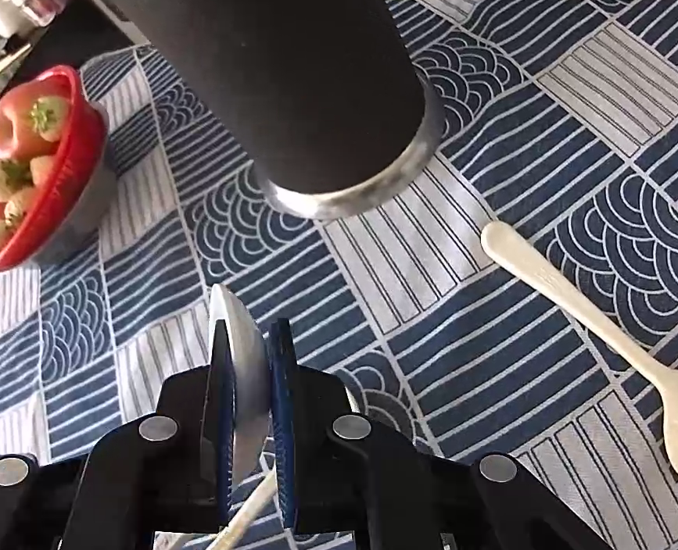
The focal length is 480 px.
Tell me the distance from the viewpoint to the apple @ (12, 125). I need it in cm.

27.9 cm

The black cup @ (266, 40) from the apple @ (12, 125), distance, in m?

0.240 m

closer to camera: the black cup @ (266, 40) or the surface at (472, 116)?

The black cup @ (266, 40)

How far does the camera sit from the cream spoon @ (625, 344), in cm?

16.8 cm

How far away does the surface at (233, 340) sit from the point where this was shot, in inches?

4.5 in

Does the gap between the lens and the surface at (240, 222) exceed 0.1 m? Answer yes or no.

Yes

